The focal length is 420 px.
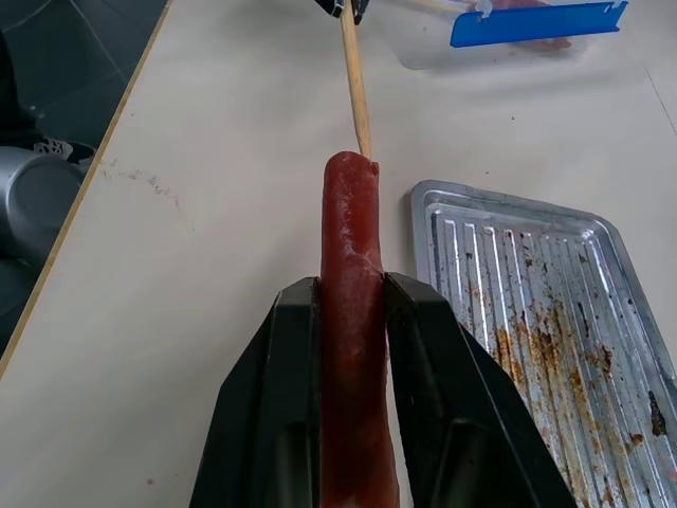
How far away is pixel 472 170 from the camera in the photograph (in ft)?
0.87

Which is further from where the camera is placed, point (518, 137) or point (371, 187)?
point (518, 137)

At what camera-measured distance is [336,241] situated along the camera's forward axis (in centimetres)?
9.9

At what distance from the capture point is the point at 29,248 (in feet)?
1.10

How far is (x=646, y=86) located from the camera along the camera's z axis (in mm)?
346

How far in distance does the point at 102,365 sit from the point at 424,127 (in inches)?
9.08

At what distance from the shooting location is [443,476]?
0.204ft

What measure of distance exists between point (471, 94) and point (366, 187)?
0.24m

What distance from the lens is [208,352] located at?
0.604 ft

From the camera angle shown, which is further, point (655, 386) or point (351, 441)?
point (655, 386)

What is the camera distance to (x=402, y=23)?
1.089ft

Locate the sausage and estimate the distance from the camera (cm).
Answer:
(351, 242), 9.8 cm

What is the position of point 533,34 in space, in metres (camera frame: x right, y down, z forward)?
(0.141, -0.155, 0.291)

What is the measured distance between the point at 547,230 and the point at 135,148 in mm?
245

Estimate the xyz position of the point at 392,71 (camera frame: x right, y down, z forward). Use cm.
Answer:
(4.3, -13.2, 30.1)

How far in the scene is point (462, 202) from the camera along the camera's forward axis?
9.54 inches

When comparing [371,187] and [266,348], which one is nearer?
[266,348]

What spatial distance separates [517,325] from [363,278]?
15.5 centimetres
